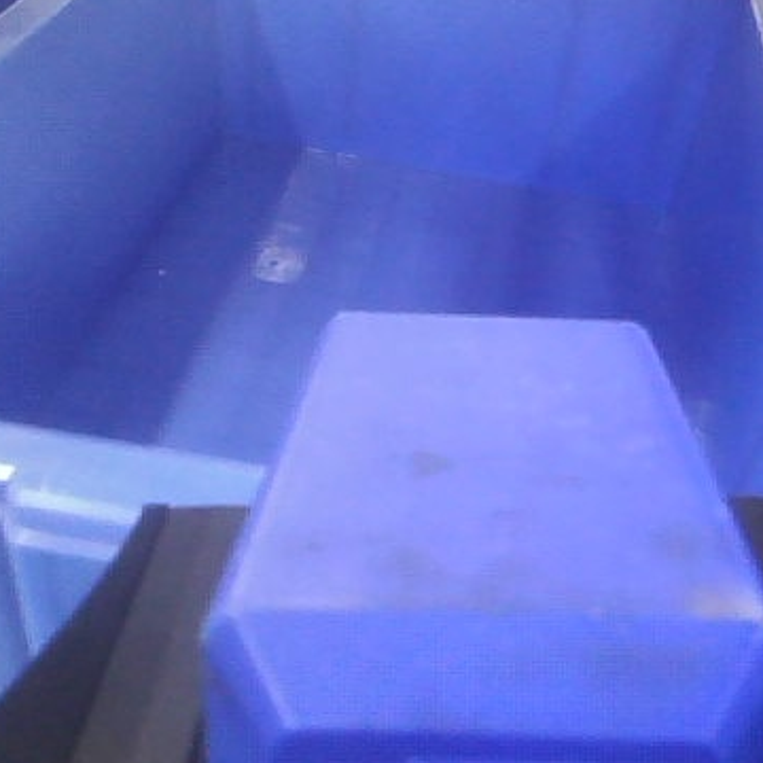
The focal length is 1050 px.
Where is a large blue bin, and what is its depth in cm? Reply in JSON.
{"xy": [285, 109], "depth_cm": 69.4}
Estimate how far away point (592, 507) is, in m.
0.08
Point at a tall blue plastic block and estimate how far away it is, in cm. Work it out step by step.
Pixel: (492, 613)
Endpoints: (227, 572), (755, 572)
Size in pixels = 755 − 227 = 528 px
Physical size ≈ 3.7 cm
Distance = focal length × physical size ÷ size in pixels = 1050 × 3.7 ÷ 528 = 7.4 cm
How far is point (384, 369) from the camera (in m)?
0.10
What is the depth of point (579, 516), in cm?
8.0
